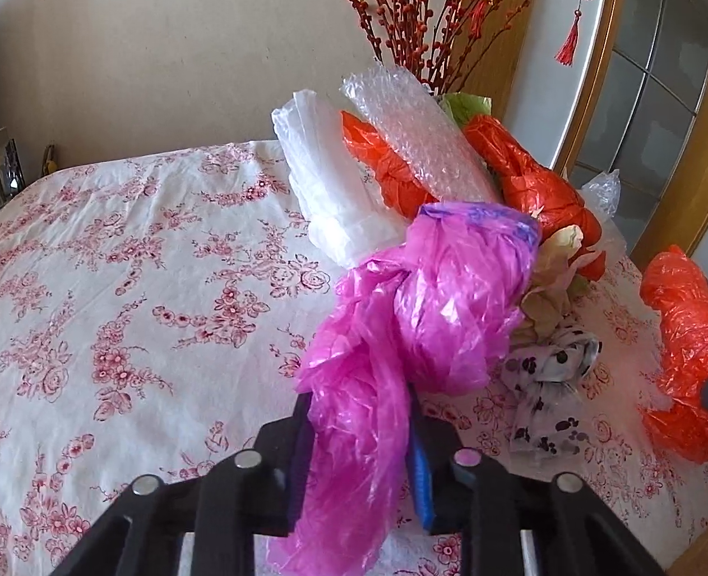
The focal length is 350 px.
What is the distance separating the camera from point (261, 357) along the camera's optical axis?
5.95 inches

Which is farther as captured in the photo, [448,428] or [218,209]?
[218,209]

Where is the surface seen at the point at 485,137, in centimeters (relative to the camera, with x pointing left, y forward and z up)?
(-9.1, 21.3, 10.7)

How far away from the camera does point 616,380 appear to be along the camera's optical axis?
0.555 ft

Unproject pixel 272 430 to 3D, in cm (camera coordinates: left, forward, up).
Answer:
(2.3, 8.9, -3.9)

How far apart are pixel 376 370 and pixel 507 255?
0.206 ft

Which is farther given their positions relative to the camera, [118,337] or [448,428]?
[118,337]

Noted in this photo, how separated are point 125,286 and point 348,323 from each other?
143 mm

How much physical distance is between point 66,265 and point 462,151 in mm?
276

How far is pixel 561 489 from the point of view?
58 mm

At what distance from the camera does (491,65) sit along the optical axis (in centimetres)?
59.8

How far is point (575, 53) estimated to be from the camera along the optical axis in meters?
0.559

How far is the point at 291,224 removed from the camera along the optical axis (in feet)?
0.769

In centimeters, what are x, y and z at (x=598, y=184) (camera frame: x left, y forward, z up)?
(-21.2, 23.5, 9.4)

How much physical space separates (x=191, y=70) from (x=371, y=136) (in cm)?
64.1

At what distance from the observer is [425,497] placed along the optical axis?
6.8 cm

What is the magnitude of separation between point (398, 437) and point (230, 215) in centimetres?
20.0

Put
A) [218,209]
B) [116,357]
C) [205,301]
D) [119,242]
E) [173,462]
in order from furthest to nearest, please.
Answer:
[218,209] → [119,242] → [205,301] → [116,357] → [173,462]

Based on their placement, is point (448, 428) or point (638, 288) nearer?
point (448, 428)

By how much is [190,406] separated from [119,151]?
0.865 m

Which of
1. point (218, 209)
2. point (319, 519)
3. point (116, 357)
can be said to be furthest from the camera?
point (218, 209)

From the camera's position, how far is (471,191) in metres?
0.187

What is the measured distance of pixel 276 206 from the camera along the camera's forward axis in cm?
24.6
